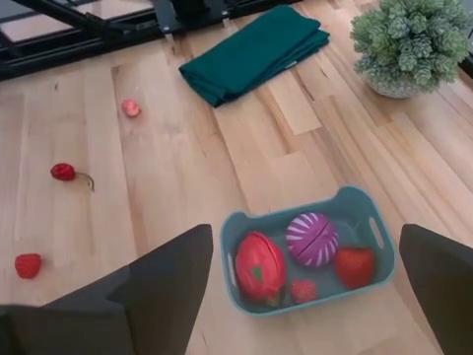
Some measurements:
Q1. If the strawberry at column 356, row 265 were used as a stand-in for the size of the folded dark green cloth at column 254, row 49, would that overestimate or underestimate the size of the folded dark green cloth at column 254, row 49?
A1. Underestimate

Q2. Which edge of the photo, right or left, is the teal tupperware farther from?
A2. Left

Q3. To hold on to the purple striped ball for as long as possible while panning, which way should the camera go, right or left?
A3. Right

